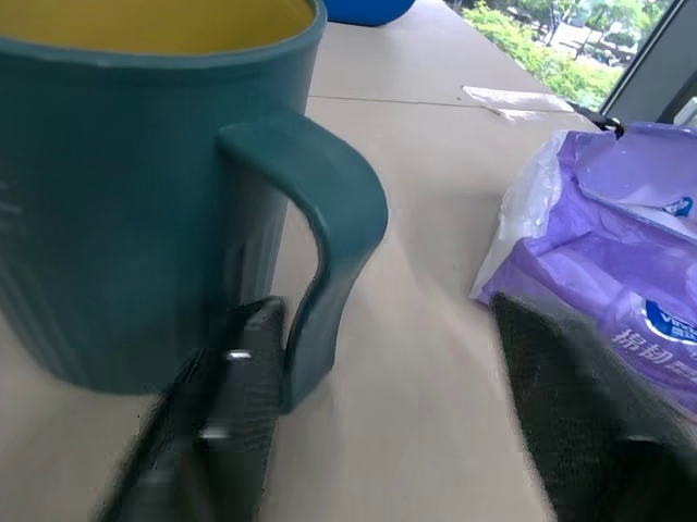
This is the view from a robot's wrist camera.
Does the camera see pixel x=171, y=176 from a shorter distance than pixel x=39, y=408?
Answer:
Yes
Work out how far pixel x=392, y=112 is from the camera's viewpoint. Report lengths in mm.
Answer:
272 mm
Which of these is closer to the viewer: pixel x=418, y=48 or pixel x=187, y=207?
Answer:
Pixel x=187, y=207
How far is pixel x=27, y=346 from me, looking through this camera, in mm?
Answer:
108 mm
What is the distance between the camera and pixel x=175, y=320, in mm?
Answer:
97 mm
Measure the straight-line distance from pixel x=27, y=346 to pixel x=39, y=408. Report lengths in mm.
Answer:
16 mm
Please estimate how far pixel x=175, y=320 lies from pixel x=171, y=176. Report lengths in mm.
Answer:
41 mm
